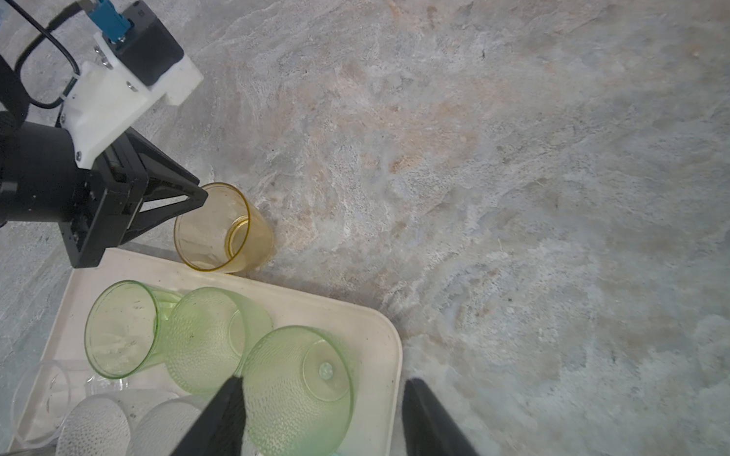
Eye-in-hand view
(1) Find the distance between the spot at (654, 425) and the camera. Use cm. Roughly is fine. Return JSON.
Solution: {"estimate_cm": 28}
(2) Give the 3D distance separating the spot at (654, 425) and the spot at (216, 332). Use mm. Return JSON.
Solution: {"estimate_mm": 330}
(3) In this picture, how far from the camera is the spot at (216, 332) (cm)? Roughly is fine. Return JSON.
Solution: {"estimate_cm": 25}
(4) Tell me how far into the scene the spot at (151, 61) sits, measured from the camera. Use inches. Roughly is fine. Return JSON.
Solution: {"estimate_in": 7}
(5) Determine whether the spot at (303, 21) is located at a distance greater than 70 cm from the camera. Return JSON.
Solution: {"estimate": false}
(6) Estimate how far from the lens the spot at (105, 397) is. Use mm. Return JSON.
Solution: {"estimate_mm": 246}
